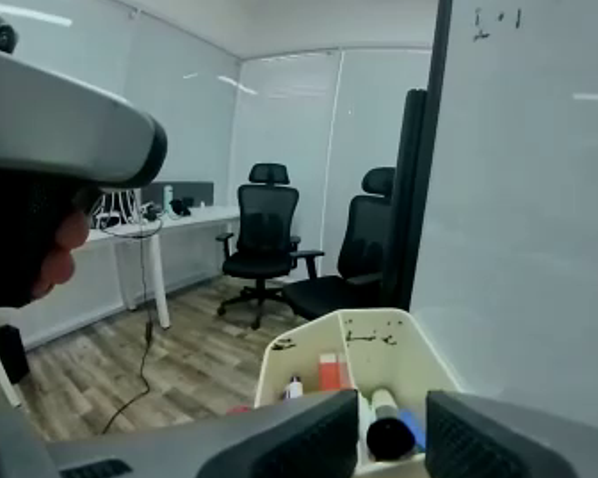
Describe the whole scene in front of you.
I'm looking into an office room with pale glossy wall panels and a wood-look floor, where two black mesh office chairs stand near a white desk with cables and other items on it. A large whiteboard-like panel with a few black marks is on the right. Close to my gripper is a cream-coloured divided container holding several small objects, and part of a hand shows on the left.

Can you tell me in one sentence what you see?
I see an office with black mesh chairs, a white desk, a wood-look floor, and a cream-coloured container of small items in front of my gripper.

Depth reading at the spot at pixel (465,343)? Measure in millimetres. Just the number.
111

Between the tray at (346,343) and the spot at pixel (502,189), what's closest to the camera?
spot at pixel (502,189)

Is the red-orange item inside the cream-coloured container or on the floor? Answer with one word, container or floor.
Container

